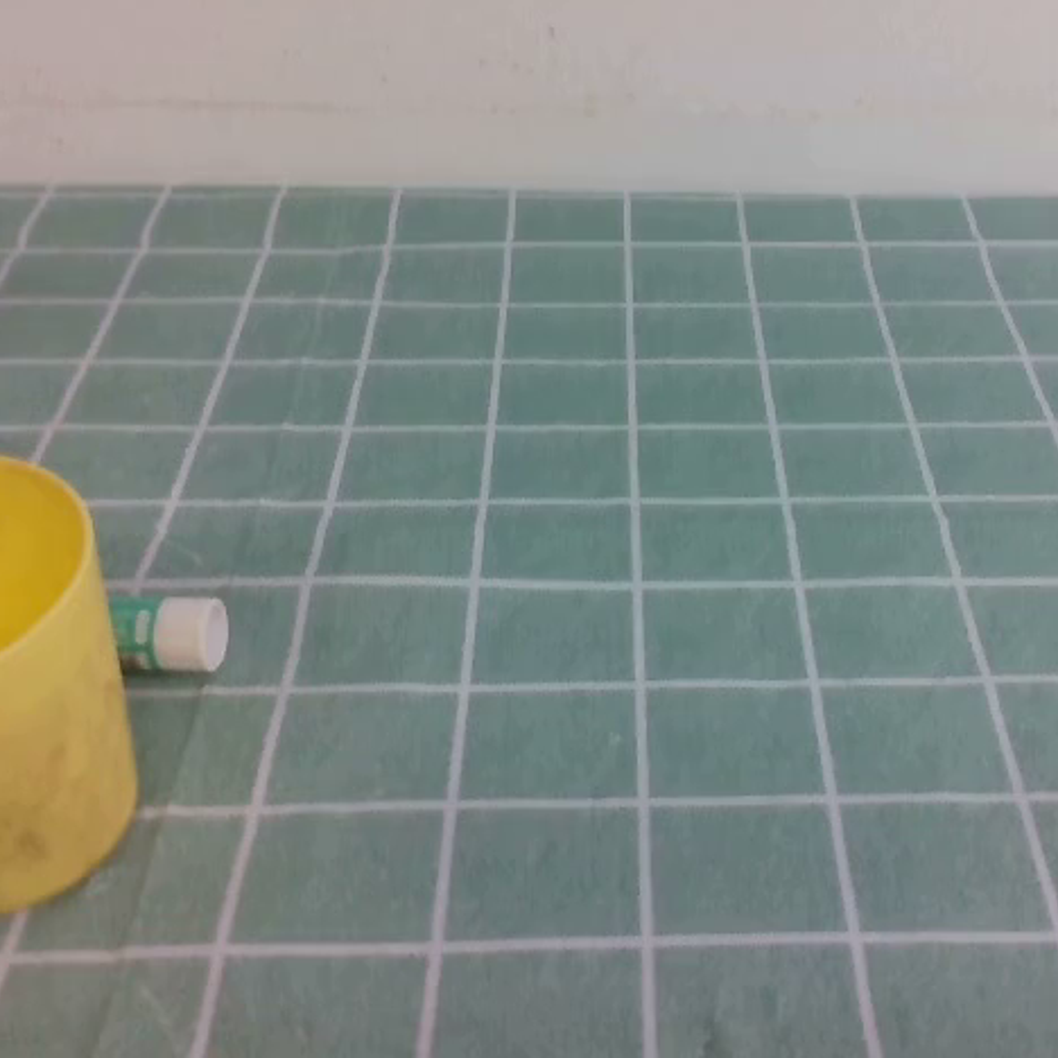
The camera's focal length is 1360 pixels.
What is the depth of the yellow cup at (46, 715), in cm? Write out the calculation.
Real span ≈ 9.9 cm
Edge pixels: (46, 471), (46, 896)
Apparent span = 896 − 471 = 425 px
Distance = focal length × real span / apparent span = 1360 × 9.9 / 425 = 31.7 cm
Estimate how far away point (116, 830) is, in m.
0.33
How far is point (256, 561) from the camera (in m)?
0.42
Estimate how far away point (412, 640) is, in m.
0.40
